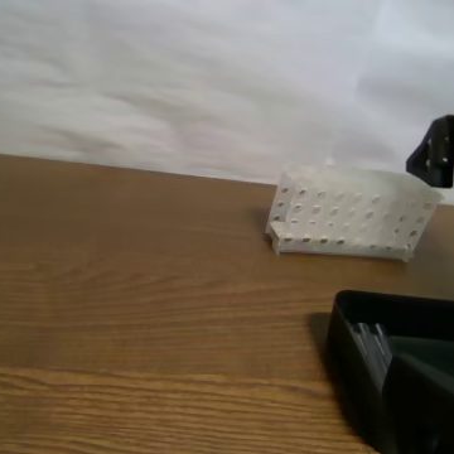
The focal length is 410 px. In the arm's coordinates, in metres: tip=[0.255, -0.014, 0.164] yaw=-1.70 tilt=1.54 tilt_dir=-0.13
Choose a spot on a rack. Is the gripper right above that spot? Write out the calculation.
Rack: pixel (356, 216)
Spot straight below the gripper: below the image
Gap right in the image ≈ 0.194 m
Gap up in the image ≈ 0.362 m
Image right, in the arm's axes = (cos(yaw), sin(yaw)) = (cos(-1.70), sin(-1.70)) = (-0.129, -0.992)
Image up, in the arm's axes = (-sin(yaw), cos(yaw)) = (0.992, -0.129)
Move = gap right × image right + gap up × image up = 0.194 × (-0.129, -0.992) + 0.362 × (0.992, -0.129) = (0.334, -0.239) m
Goal = tip + move = (0.255, -0.014) + (0.334, -0.239) = (0.589, -0.253) m
Distance to move = √(0.334² + (-0.239)²) = 0.411 m
Lined up (within 0.02 m)? 0.411 ≥ 0.02, so no
